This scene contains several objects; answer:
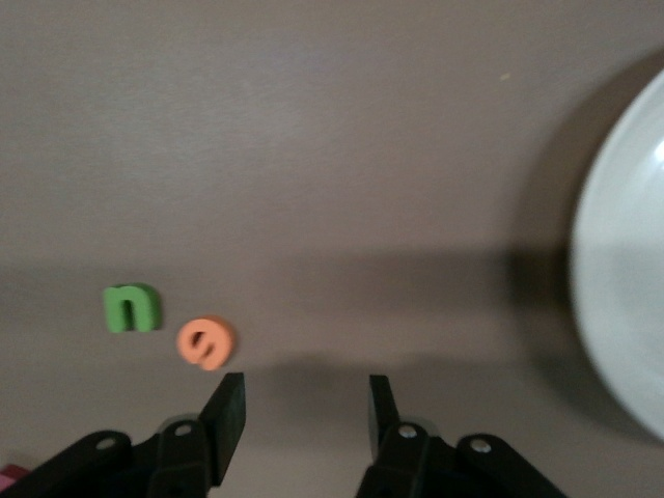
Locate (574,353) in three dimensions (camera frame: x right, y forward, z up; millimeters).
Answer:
(118, 197, -51)

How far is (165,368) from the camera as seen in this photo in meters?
0.210

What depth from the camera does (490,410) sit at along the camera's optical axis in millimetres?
204

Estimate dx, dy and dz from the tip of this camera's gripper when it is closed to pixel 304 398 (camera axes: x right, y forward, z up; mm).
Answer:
(-5, 45, -17)

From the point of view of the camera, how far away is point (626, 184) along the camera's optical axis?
6.80 inches

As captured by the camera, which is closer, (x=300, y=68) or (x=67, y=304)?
(x=300, y=68)

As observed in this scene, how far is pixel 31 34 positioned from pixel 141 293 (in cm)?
13.4

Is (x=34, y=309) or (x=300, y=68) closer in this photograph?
(x=300, y=68)

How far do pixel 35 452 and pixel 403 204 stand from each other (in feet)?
0.790

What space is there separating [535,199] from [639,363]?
0.090 meters

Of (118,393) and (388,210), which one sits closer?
(388,210)

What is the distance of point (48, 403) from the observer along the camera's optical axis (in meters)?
0.216

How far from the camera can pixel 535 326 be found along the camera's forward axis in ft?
0.643

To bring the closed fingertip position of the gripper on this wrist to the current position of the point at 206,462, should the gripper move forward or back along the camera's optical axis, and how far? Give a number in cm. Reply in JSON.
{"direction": "back", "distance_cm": 6.1}

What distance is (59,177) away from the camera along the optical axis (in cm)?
19.9

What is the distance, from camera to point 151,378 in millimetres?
211

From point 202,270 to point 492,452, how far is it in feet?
0.498

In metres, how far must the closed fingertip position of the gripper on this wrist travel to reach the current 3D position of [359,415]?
0.057

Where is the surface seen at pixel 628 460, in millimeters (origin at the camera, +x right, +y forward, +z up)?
(149, 203, -107)

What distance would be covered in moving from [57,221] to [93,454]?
0.144 meters

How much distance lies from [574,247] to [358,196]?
95mm

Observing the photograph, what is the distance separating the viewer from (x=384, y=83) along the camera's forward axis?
18.5 cm

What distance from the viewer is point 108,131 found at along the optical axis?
195mm

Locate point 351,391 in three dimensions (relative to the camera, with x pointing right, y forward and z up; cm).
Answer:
(0.9, 20.7, -7.3)

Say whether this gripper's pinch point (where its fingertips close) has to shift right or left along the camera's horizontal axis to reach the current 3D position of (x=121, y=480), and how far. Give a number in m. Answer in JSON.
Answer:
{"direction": "left", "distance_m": 0.044}
